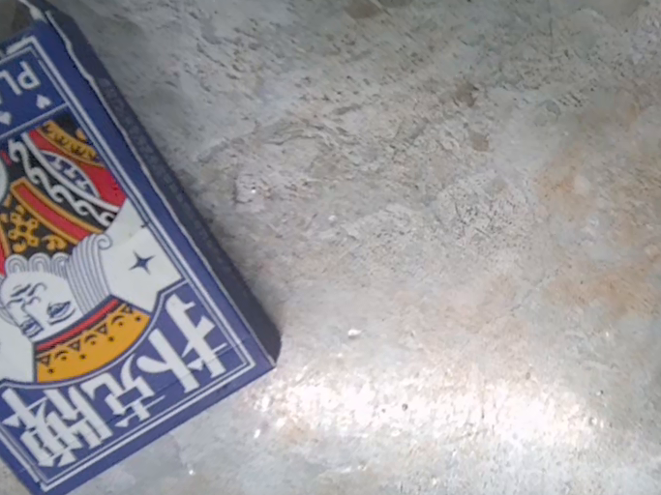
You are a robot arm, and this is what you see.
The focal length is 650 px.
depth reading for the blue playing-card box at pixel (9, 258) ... 17.0 centimetres
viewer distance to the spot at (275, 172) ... 18.3 centimetres
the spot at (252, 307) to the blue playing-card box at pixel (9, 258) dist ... 5.0 centimetres
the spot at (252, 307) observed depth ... 18.4 centimetres
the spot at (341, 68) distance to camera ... 17.6 centimetres
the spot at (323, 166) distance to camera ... 18.3 centimetres
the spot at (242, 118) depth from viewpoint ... 18.0 centimetres
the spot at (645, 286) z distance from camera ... 19.0 centimetres
